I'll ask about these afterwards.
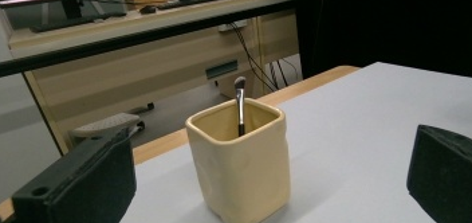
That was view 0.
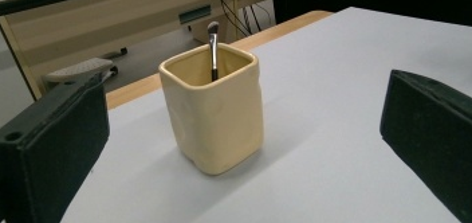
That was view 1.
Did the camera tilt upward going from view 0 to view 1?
no
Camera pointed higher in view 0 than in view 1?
yes
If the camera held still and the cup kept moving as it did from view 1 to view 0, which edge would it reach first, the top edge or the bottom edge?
the bottom edge
